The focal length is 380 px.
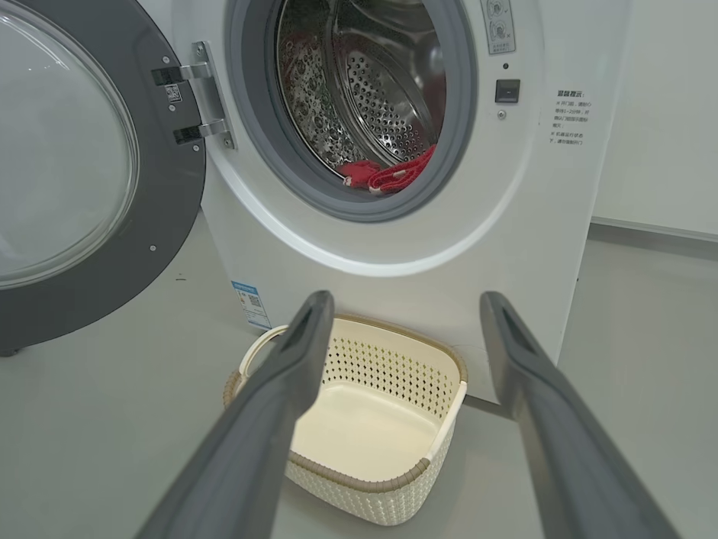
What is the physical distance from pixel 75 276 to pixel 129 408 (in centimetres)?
30.8

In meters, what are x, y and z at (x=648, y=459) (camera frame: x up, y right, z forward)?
(-0.256, 0.386, 0.465)

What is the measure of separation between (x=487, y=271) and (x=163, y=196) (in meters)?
0.403

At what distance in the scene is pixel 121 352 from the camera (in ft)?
2.538

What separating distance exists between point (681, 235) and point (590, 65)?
786mm

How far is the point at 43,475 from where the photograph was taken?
0.564 metres

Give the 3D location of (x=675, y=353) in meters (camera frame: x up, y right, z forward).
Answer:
(-0.146, 0.551, 0.604)

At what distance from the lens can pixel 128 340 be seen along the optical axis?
0.804 meters

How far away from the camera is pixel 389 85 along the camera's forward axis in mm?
728

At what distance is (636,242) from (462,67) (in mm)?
833

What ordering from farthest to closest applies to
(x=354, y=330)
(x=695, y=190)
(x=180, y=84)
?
(x=695, y=190), (x=354, y=330), (x=180, y=84)

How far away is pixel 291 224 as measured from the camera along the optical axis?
0.565m

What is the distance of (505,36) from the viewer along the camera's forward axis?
306 millimetres

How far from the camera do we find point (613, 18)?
252 millimetres

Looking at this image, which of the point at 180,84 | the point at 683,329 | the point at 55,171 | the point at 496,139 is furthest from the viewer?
the point at 683,329

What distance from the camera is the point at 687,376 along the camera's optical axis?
1.845ft

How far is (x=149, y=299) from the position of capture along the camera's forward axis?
3.000 feet

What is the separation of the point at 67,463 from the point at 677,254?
125.9 centimetres

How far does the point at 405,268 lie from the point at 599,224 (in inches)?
30.90

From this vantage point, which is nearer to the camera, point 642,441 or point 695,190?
point 642,441

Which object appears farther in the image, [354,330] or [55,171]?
[354,330]

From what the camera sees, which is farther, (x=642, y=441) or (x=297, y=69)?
(x=297, y=69)

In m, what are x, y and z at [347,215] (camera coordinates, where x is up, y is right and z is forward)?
(0.072, -0.015, 0.501)
